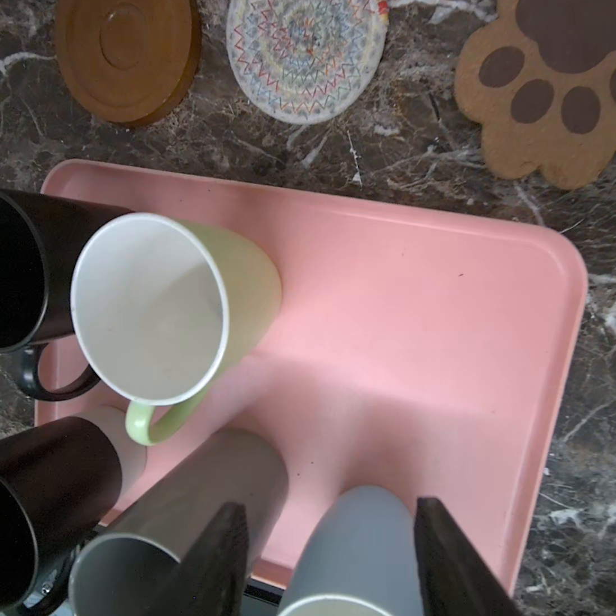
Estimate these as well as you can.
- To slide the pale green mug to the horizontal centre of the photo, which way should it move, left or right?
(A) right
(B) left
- (A) right
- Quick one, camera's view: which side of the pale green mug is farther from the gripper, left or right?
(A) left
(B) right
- (A) left
